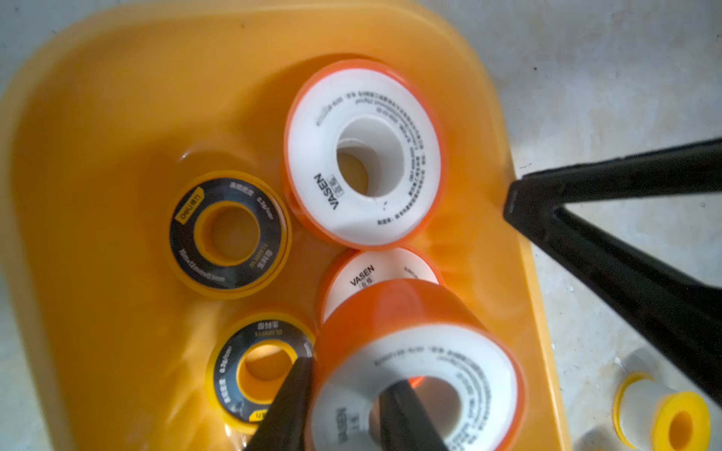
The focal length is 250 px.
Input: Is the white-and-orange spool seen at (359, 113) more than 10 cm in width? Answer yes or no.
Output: No.
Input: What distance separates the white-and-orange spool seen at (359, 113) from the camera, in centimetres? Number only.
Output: 10.1
